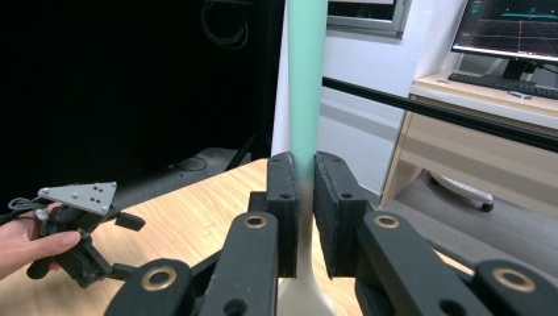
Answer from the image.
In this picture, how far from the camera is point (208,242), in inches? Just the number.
20.2
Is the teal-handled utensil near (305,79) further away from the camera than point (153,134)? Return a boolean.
False
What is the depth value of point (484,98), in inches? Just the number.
46.4
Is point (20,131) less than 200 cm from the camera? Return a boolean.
True
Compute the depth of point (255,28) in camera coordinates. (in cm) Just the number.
168.4
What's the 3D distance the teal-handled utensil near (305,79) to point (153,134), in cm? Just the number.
171.3
